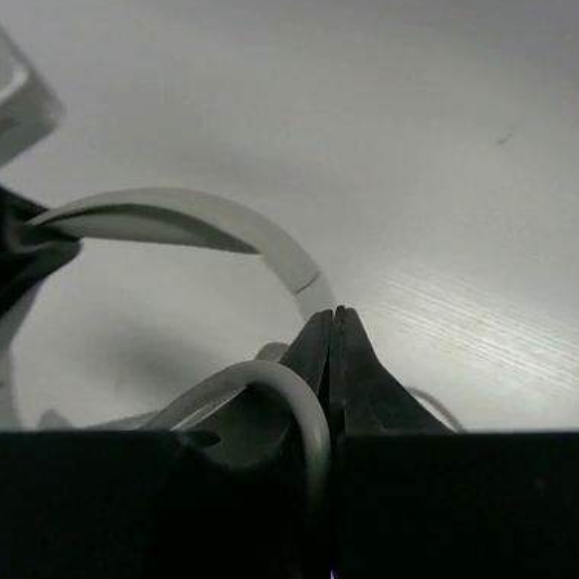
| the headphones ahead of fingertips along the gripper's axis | 90 millimetres |
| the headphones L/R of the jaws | left |
